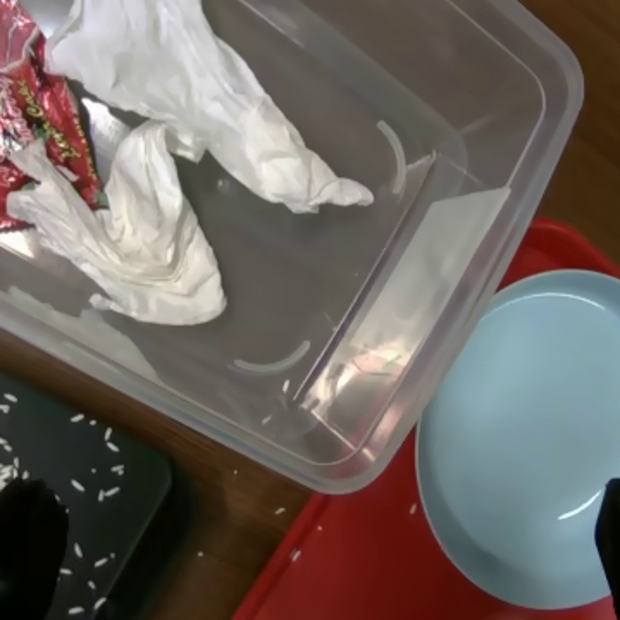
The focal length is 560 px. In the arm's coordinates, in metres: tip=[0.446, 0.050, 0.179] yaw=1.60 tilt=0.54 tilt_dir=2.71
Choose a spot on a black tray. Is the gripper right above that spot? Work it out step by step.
Black tray: at (133, 502)
Spot straight below the gripper: (232, 389)
Offset right in the picture: about -0.046 m
Offset up in the picture: about -0.053 m
Picture right, in the arm's axes = (cos(yaw), sin(yaw)) = (cos(1.60), sin(1.60)) = (-0.029, 1.000)
Picture up, in the arm's axes = (-sin(yaw), cos(yaw)) = (-1.000, -0.029)
Move = offset right * picture right + offset up * picture up = -0.046 * (-0.029, 1.000) + (-0.053) * (-1.000, -0.029) = (0.054, -0.044) m
Goal = tip + move = (0.446, 0.050) + (0.054, -0.044) = (0.500, 0.006) m
Length of the move = sqrt(0.054^2 + (-0.044)^2) = 0.070 m
Lined up (within 0.02 m)? 0.070 >= 0.02, so no
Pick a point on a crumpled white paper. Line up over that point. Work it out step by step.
Crumpled white paper: at (152, 193)
Spot straight below the gripper: (232, 389)
Offset right in the picture: about -0.037 m
Offset up in the picture: about 0.088 m
Picture right, in the arm's axes = (cos(yaw), sin(yaw)) = (cos(1.60), sin(1.60)) = (-0.029, 1.000)
Picture up, in the arm's axes = (-sin(yaw), cos(yaw)) = (-1.000, -0.029)
Move = offset right * picture right + offset up * picture up = -0.037 * (-0.029, 1.000) + 0.088 * (-1.000, -0.029) = (-0.087, -0.040) m
Goal = tip + move = (0.446, 0.050) + (-0.087, -0.040) = (0.359, 0.010) m
Length of the move = sqrt((-0.087)^2 + (-0.040)^2) = 0.096 m
Lined up before moving (within 0.02 m)? 0.096 >= 0.02, so no
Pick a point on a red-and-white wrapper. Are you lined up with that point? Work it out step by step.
Red-and-white wrapper: at (2, 104)
Spot straight below the gripper: (232, 389)
Offset right in the picture: about -0.100 m
Offset up in the picture: about 0.124 m
Picture right, in the arm's axes = (cos(yaw), sin(yaw)) = (cos(1.60), sin(1.60)) = (-0.029, 1.000)
Picture up, in the arm's axes = (-sin(yaw), cos(yaw)) = (-1.000, -0.029)
Move = offset right * picture right + offset up * picture up = -0.100 * (-0.029, 1.000) + 0.124 * (-1.000, -0.029) = (-0.121, -0.104) m
Goal = tip + move = (0.446, 0.050) + (-0.121, -0.104) = (0.325, -0.054) m
Length of the move = sqrt((-0.121)^2 + (-0.104)^2) = 0.160 m
Lined up (within 0.02 m)? 0.160 >= 0.02, so no
